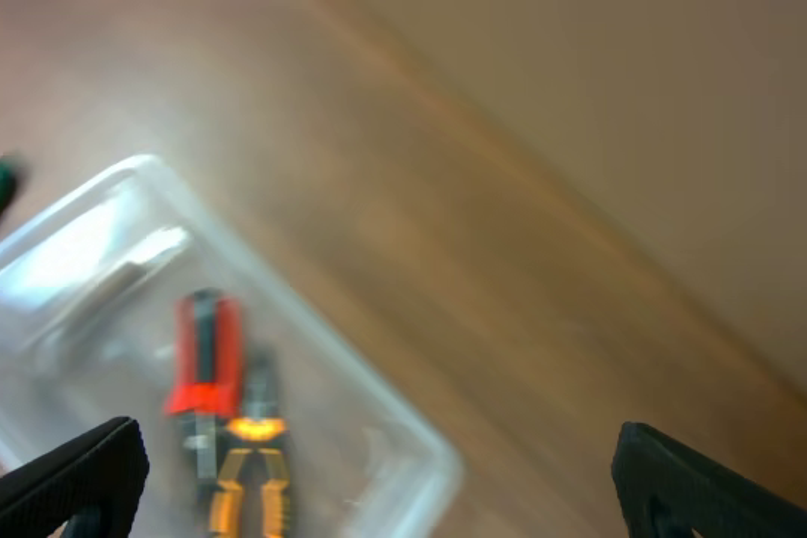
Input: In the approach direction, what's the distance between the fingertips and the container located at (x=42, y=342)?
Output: About 24.8 centimeters, forward only.
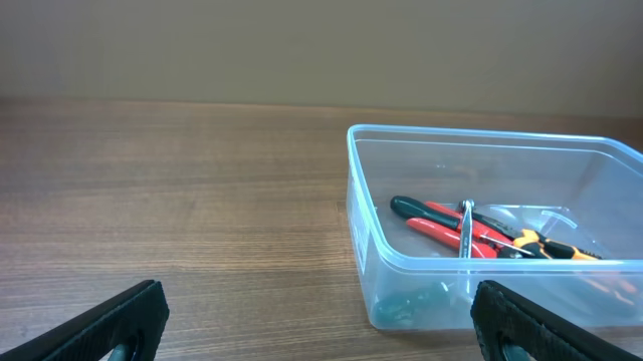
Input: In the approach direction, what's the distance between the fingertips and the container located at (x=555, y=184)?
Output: About 28.1 centimeters, forward only.
